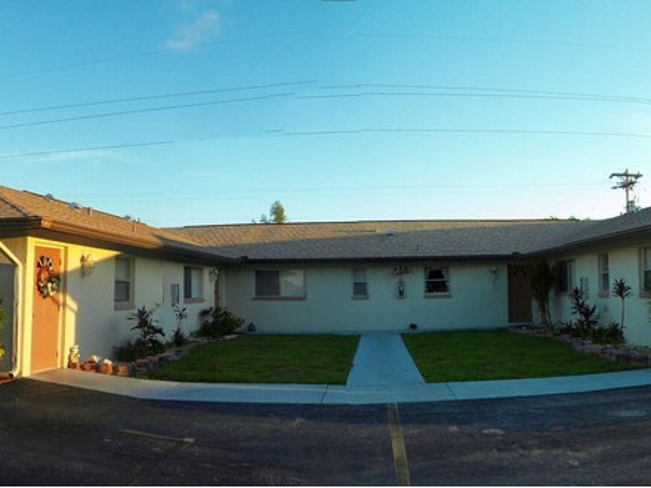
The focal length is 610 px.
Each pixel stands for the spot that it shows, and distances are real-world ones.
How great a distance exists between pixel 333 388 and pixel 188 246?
9225 mm

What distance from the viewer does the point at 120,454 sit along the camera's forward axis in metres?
5.73

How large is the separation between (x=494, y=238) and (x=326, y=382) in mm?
13776

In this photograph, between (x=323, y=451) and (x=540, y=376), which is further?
(x=540, y=376)

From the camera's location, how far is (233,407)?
304 inches

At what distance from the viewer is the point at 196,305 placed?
17.5m

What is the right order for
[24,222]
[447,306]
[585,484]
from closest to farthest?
1. [585,484]
2. [24,222]
3. [447,306]

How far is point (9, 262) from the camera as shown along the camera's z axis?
998 cm

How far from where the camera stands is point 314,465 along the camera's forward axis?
5.27 meters

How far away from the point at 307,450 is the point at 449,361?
6419mm

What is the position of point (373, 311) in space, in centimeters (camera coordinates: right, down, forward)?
(162, 218, 1971)

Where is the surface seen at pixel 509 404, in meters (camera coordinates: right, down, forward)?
(2.33, 2.02, 7.52)

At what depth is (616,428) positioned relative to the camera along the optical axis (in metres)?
6.16

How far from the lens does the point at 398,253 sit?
19.7 metres

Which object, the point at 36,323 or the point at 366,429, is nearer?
the point at 366,429

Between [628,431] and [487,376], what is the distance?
11.9ft

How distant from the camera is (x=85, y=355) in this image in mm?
11522

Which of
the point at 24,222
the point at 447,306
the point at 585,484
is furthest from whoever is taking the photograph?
the point at 447,306

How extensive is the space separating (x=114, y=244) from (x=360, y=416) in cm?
728

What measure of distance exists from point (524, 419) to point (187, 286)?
12.0 m

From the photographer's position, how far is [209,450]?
5819 mm

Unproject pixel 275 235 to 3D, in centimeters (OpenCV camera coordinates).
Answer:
(-176, -30, 2291)
